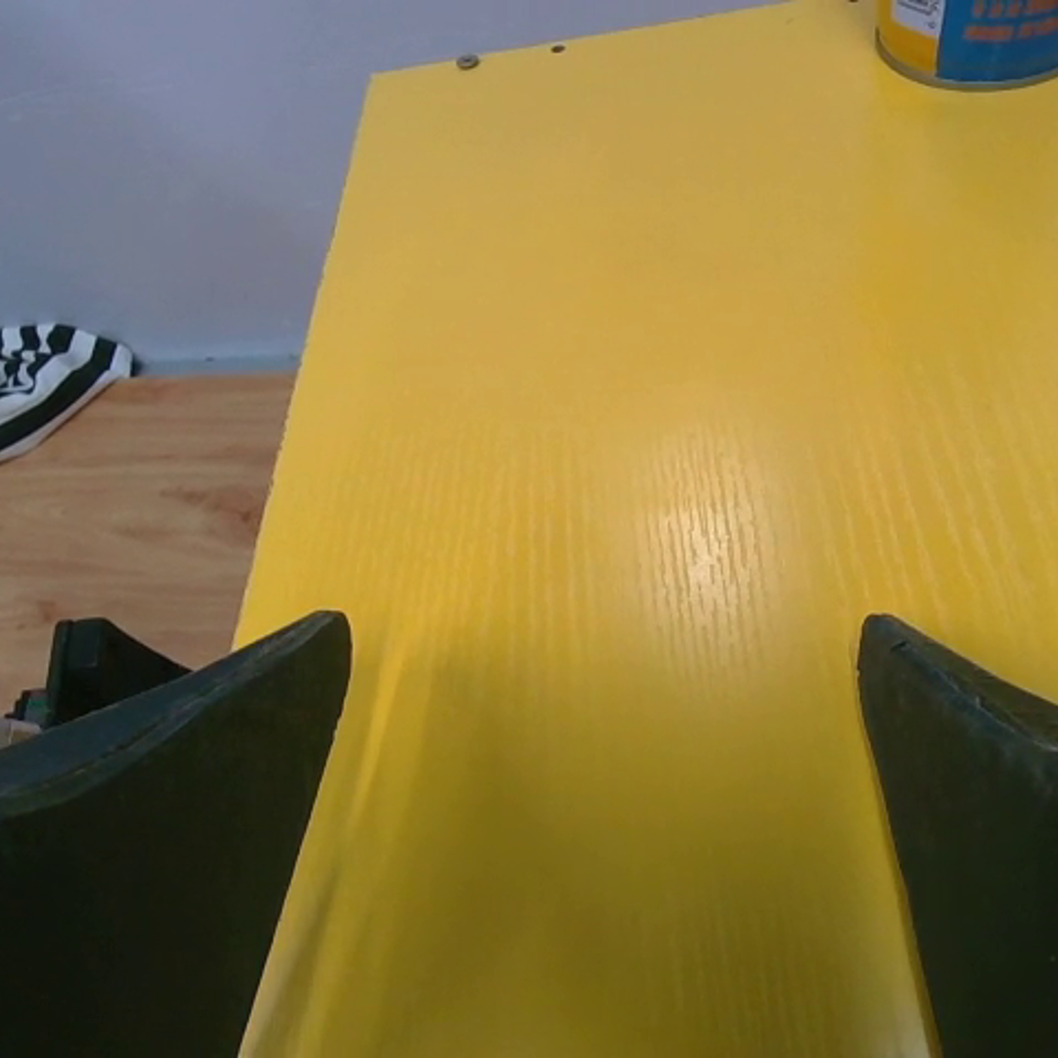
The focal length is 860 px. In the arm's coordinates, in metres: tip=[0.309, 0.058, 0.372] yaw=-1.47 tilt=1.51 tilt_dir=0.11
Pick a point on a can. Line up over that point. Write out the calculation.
Can: at (940, 42)
Going straight down, the gripper lands at: (610, 663)
Offset right in the picture ≈ 0.095 m
Offset up in the picture ≈ 0.179 m
Picture right, in the arm's axes = (cos(yaw), sin(yaw)) = (cos(-1.47), sin(-1.47)) = (0.101, -0.995)
Picture up, in the arm's axes = (-sin(yaw), cos(yaw)) = (0.995, 0.101)
Move = offset right × picture right + offset up × picture up = 0.095 × (0.101, -0.995) + 0.179 × (0.995, 0.101) = (0.188, -0.076) m
Target = tip + move = (0.309, 0.058) + (0.188, -0.076) = (0.497, -0.018) m
Length of the move = √(0.188² + (-0.076)²) = 0.203 m
Lined up to begin with (within 0.02 m)? 0.203 ≥ 0.02, so no
